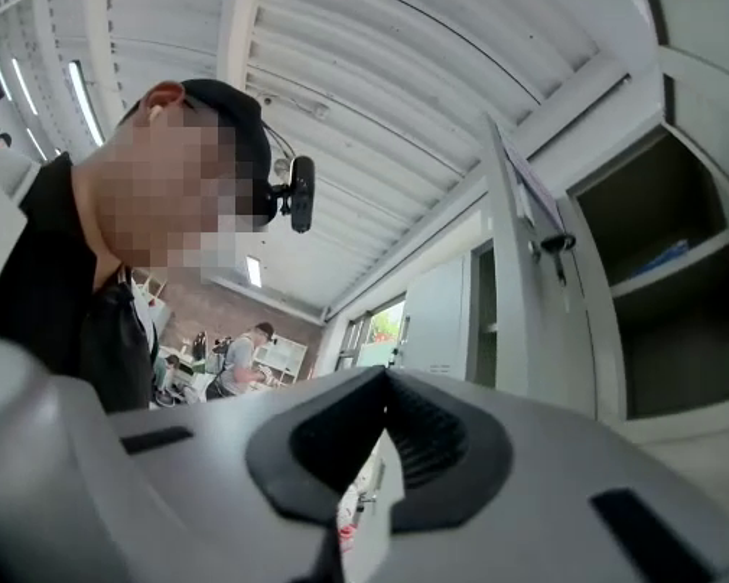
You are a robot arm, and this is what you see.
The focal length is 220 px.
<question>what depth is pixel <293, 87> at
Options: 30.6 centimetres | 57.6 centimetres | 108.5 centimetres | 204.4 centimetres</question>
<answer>108.5 centimetres</answer>
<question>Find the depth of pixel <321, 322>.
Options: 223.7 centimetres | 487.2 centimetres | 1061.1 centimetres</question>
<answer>487.2 centimetres</answer>
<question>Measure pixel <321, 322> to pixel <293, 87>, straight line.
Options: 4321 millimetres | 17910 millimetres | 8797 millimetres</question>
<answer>4321 millimetres</answer>
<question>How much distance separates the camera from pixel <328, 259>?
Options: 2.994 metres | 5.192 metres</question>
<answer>2.994 metres</answer>
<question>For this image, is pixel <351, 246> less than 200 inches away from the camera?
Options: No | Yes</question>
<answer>Yes</answer>
